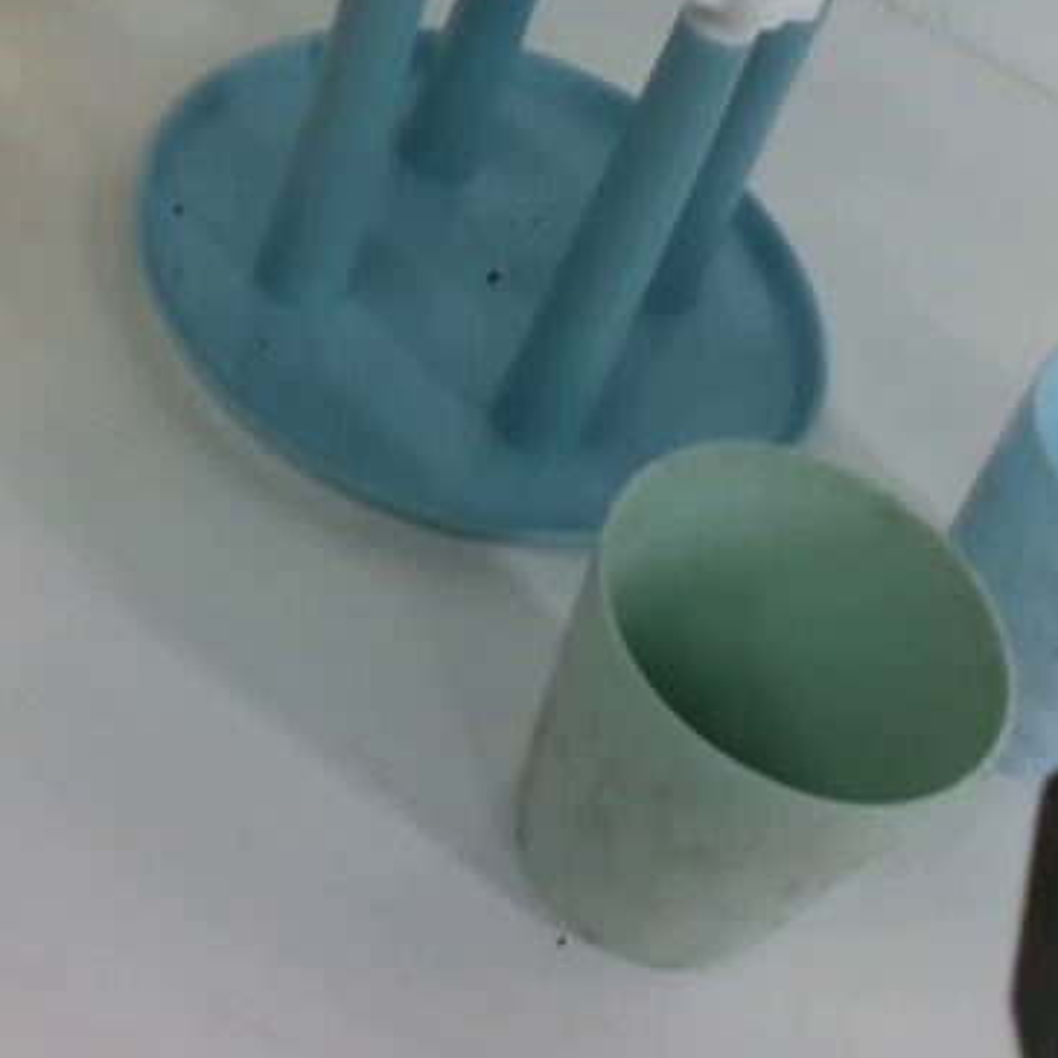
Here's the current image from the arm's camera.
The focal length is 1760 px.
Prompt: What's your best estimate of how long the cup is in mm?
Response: 101

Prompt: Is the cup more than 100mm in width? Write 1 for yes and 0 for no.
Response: 0

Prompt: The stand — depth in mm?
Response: 475

